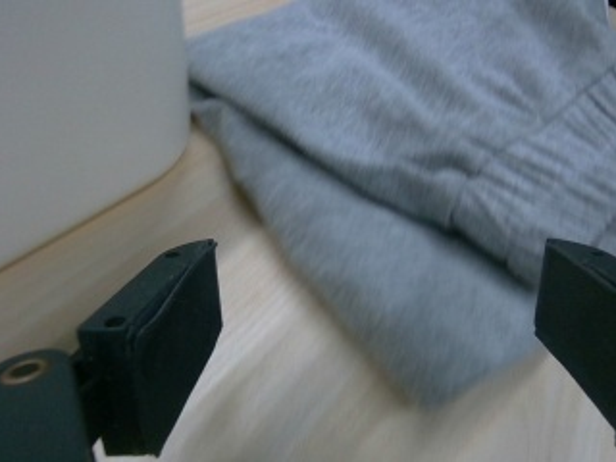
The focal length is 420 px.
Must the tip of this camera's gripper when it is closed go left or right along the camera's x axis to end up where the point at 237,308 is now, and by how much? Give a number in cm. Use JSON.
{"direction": "left", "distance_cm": 4.3}

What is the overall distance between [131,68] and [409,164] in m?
0.105

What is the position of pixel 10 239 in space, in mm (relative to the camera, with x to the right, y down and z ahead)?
(-85, 2, 127)

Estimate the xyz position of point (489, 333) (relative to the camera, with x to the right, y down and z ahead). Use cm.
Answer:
(6.4, 3.6, 14.1)

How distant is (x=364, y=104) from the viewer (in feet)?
0.621

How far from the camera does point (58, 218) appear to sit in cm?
13.5

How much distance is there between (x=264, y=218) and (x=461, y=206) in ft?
0.252

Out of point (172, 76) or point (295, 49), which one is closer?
point (172, 76)

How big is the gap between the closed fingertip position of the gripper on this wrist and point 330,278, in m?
0.039

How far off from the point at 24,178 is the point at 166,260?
0.059m

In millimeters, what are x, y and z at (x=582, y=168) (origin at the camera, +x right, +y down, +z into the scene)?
(128, -29, 183)

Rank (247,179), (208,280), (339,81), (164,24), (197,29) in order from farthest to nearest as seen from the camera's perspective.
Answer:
(197,29) → (339,81) → (247,179) → (164,24) → (208,280)

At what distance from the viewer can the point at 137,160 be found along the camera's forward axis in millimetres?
142

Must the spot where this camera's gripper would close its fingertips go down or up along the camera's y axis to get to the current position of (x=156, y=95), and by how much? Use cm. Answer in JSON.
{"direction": "up", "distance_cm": 4.9}

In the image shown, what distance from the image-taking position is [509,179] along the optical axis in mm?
172

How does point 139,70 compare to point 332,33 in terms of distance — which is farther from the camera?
point 332,33

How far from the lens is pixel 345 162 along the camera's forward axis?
16.9 cm

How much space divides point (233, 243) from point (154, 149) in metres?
0.041

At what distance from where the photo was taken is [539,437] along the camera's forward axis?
0.411 feet

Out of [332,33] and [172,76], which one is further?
[332,33]

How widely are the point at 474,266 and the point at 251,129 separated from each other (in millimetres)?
107

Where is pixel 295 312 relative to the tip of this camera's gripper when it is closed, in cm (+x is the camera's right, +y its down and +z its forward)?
(-2.4, 2.0, 2.9)

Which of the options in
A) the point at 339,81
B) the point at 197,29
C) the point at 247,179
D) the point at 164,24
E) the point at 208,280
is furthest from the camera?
the point at 197,29

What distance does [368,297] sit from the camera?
0.144 meters

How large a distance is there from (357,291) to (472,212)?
2.26 inches

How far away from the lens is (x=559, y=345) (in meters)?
0.083

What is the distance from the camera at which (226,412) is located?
0.399ft
